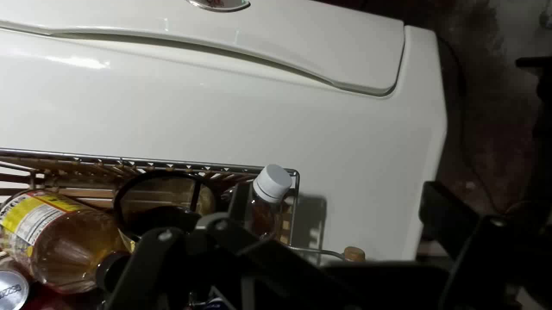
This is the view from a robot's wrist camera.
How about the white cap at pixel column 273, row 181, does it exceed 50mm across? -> No
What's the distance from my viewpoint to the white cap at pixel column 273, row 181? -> Around 28cm.
